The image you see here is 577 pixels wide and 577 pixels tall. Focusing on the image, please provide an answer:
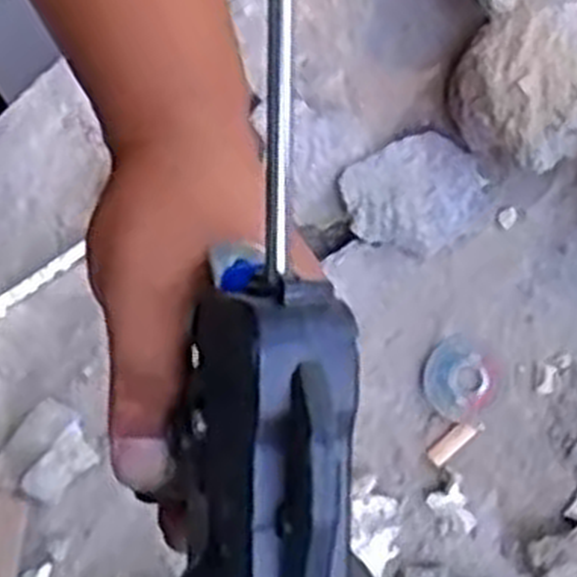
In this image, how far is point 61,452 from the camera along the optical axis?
0.637 m

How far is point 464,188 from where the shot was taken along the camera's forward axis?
659mm

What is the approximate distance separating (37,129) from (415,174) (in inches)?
9.97

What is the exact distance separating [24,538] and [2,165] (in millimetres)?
237

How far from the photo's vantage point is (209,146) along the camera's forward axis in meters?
0.374

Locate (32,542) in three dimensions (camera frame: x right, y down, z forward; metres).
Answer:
(-0.136, 0.135, 0.623)

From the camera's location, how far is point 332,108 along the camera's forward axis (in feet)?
2.286

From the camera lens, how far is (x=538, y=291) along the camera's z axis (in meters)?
0.653

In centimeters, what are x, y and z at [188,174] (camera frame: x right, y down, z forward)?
(-3.4, -3.9, 37.1)

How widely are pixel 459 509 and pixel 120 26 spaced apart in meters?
0.343

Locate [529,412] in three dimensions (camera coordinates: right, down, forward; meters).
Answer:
(0.141, 0.073, 0.628)

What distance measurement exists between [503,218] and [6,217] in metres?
0.314

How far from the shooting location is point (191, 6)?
15.25 inches

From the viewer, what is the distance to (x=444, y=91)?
700 mm

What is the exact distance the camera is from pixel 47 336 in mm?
673

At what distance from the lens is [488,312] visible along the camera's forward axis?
64.8 cm
